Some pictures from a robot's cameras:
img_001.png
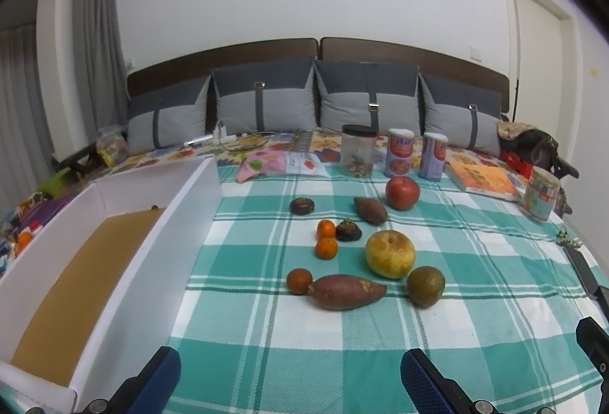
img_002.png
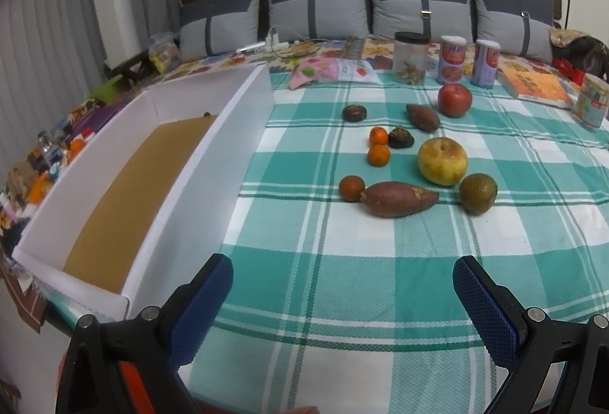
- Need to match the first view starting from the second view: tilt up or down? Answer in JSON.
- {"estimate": "up"}
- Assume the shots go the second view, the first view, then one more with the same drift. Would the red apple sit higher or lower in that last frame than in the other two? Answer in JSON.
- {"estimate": "lower"}
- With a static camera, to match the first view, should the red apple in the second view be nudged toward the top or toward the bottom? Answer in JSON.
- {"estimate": "toward the bottom"}
